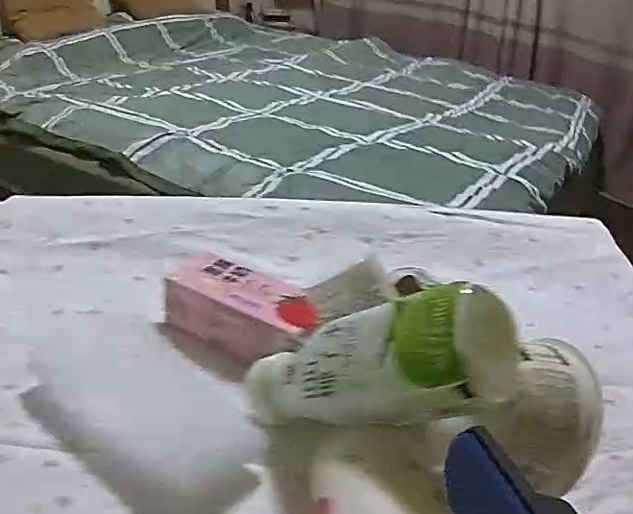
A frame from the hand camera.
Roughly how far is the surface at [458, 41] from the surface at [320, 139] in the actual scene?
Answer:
212.5 centimeters
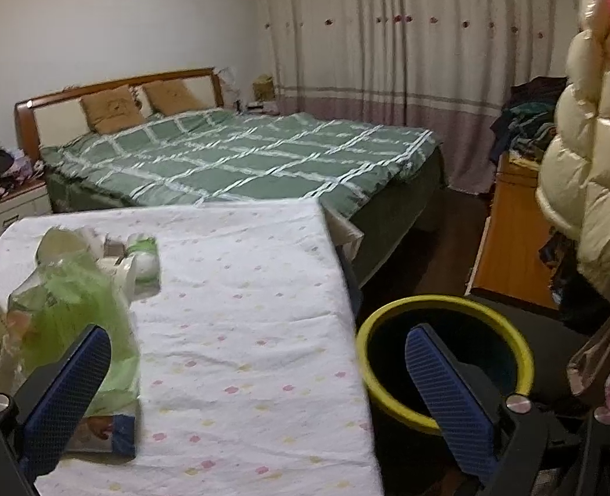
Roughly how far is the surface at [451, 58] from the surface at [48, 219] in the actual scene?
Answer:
301.9 centimeters
